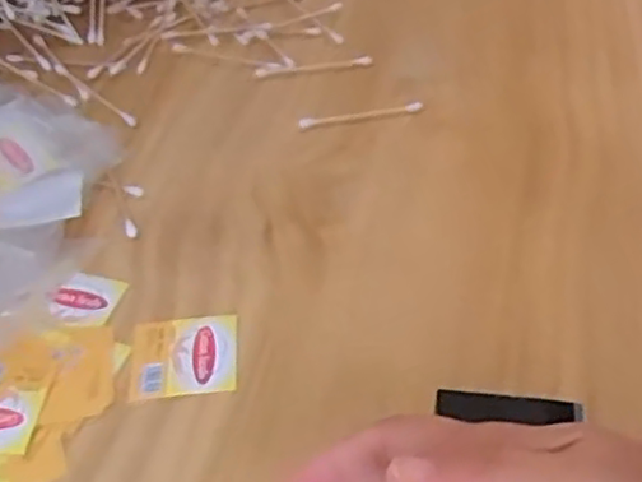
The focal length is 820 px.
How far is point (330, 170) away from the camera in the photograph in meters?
0.439

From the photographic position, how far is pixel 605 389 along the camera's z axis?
0.334m

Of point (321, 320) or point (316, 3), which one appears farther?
point (316, 3)

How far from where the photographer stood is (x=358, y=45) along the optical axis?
51.3 centimetres

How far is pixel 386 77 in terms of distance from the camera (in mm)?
491

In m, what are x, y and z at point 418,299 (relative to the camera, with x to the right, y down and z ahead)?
(0.045, 0.026, 0.374)

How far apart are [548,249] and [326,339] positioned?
11.8 centimetres

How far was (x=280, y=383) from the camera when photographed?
34.9 cm

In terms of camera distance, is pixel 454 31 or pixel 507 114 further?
pixel 454 31

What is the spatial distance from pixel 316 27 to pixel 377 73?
0.058 m

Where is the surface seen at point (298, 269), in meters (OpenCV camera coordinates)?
(-0.010, 0.013, 0.394)

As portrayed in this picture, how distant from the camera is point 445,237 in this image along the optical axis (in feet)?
1.309

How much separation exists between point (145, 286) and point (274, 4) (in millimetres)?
248

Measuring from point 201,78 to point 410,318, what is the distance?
224mm

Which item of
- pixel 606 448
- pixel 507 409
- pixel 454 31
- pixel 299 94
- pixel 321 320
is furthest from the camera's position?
pixel 454 31

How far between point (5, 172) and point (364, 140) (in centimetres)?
18.3

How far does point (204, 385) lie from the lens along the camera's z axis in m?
0.350

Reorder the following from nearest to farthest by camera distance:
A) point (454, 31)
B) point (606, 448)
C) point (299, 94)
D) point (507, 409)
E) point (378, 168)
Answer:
point (606, 448), point (507, 409), point (378, 168), point (299, 94), point (454, 31)

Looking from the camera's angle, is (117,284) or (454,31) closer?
(117,284)

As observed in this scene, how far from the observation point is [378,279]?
384 millimetres

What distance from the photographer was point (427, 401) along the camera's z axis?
33.9 centimetres

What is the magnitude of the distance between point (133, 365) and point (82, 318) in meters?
0.038

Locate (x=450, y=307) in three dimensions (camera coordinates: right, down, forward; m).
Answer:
(0.059, 0.030, 0.369)
